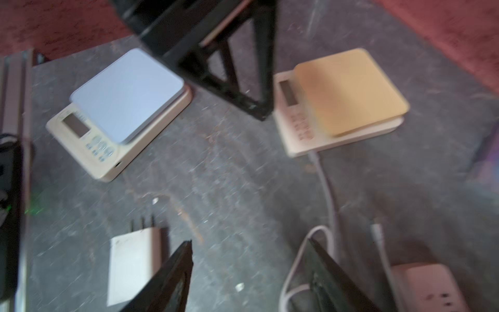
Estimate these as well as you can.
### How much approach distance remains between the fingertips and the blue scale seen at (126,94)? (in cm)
about 20.3 cm

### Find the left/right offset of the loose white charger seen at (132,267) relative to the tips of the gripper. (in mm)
left by 119 mm

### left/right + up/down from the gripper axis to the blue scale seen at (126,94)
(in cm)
left by 17.9 cm and up by 4.4 cm

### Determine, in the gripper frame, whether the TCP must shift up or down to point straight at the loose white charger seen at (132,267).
down

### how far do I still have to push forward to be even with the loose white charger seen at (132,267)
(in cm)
about 4.9 cm

